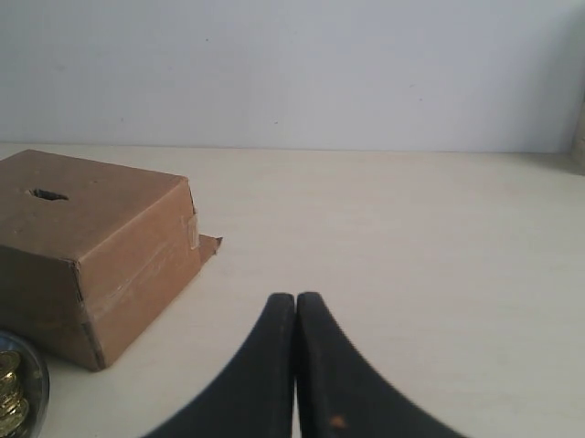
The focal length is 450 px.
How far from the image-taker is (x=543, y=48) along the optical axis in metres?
0.594

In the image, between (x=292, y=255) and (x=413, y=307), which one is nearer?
(x=413, y=307)

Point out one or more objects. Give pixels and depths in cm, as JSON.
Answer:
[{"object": "box", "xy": [101, 256], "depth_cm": 31.2}]

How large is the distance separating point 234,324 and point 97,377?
0.360 feet

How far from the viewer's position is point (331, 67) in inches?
24.89

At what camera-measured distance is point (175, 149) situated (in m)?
0.714

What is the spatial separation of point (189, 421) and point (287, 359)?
0.025m

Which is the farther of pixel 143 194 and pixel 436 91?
pixel 436 91

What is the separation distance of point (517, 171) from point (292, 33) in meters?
0.362

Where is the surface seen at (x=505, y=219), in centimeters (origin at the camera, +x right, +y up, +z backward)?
(24.4, -2.1, -51.9)

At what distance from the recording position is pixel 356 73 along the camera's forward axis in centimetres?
63.3

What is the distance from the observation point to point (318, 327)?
0.094 m

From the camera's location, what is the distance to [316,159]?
67.0 centimetres

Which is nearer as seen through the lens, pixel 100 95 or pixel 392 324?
pixel 392 324

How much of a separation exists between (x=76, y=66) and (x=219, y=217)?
0.351 metres

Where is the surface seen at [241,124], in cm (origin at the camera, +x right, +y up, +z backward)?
(-7.6, 11.8, -69.0)

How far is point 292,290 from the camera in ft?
1.372

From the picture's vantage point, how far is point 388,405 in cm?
6.8
